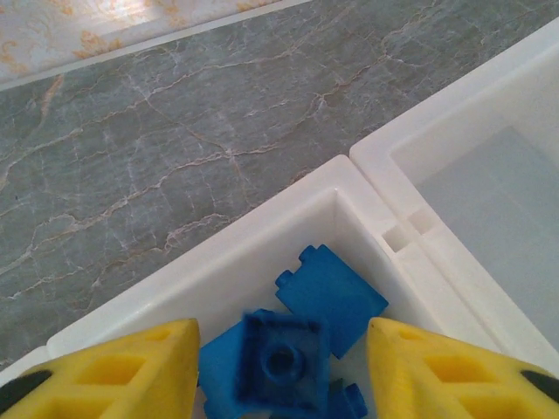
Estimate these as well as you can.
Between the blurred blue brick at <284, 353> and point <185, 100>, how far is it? Looks like 184 mm.
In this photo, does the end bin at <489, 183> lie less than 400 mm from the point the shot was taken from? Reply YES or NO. YES
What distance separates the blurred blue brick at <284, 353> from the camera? Estimated at 121 mm.
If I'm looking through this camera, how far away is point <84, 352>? That's 71 mm.
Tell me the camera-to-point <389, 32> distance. I'd say 231 mm.
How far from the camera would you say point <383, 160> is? Point <383, 160> sits about 116 mm away.
